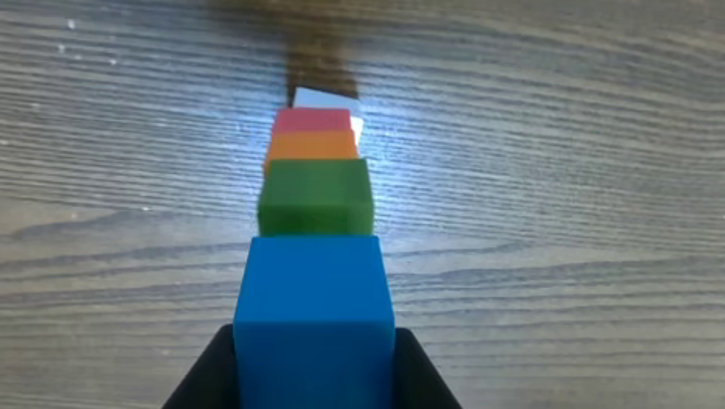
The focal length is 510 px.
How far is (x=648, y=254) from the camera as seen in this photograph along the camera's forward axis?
0.823 feet

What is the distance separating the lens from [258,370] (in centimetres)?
8.1

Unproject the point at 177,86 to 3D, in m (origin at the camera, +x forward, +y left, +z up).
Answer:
(0.201, 0.075, 0.048)

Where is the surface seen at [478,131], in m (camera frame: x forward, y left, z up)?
(0.218, -0.048, 0.031)

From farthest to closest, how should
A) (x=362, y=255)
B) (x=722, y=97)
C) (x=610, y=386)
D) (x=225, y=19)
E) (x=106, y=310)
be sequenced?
1. (x=610, y=386)
2. (x=106, y=310)
3. (x=722, y=97)
4. (x=225, y=19)
5. (x=362, y=255)

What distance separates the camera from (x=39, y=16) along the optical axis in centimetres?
18.5

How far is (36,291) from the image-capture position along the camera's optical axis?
0.239 metres

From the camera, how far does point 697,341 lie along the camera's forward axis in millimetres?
277

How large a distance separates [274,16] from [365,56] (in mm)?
39

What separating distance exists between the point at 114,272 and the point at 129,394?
80 mm

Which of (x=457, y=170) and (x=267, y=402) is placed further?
(x=457, y=170)

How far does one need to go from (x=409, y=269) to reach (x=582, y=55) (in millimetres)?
118

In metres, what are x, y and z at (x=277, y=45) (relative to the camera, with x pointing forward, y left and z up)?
(0.197, 0.034, 0.062)

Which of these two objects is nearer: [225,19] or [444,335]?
[225,19]

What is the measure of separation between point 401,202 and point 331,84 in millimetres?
62

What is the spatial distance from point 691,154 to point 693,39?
0.050 metres

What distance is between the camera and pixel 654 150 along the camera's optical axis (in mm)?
228

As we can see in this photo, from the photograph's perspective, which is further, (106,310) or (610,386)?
(610,386)

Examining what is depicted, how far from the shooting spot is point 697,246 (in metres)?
0.251

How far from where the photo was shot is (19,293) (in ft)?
0.785

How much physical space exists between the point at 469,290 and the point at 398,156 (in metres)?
0.080

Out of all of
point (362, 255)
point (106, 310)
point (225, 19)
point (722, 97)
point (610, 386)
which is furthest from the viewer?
point (610, 386)

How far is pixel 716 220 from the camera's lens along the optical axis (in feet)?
0.804
